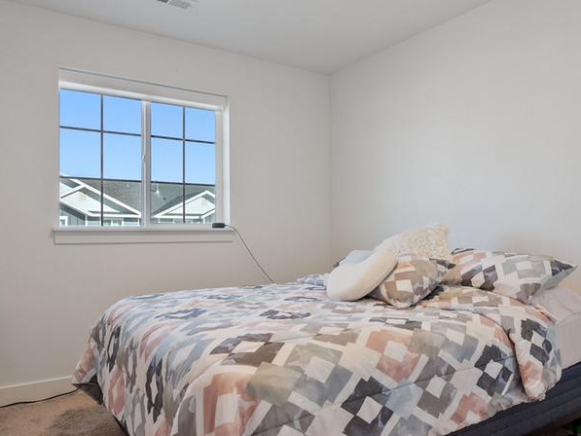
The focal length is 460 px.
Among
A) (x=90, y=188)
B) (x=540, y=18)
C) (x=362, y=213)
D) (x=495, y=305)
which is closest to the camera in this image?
(x=495, y=305)

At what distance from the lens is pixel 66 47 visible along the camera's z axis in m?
3.03

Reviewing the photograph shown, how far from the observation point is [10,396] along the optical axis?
275 cm

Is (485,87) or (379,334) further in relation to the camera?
(485,87)

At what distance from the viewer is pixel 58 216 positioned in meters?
3.00

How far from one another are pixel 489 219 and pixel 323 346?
6.21ft

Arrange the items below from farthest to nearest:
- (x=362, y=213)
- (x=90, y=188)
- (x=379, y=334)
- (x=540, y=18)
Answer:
1. (x=362, y=213)
2. (x=90, y=188)
3. (x=540, y=18)
4. (x=379, y=334)

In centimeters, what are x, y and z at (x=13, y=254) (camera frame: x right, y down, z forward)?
(-171, 23, 282)

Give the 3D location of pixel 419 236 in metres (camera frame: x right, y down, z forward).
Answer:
(0.75, 0.11, 2.68)

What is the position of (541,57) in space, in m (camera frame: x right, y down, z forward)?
(1.43, -0.91, 2.67)

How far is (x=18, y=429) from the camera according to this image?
2366 millimetres

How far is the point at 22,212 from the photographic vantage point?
287cm

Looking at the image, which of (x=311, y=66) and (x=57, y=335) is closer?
(x=57, y=335)

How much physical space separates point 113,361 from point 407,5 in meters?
2.67

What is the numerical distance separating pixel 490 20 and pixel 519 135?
30.5 inches

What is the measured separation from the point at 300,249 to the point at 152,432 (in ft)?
8.48

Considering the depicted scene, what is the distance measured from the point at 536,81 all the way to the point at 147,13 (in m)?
2.42

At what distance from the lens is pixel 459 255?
2628 millimetres

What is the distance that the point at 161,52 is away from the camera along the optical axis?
3369 mm

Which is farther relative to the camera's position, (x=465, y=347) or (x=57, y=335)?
(x=57, y=335)

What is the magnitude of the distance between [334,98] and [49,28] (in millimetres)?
2290

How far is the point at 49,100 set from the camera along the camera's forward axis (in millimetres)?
2976

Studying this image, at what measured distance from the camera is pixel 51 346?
9.54ft
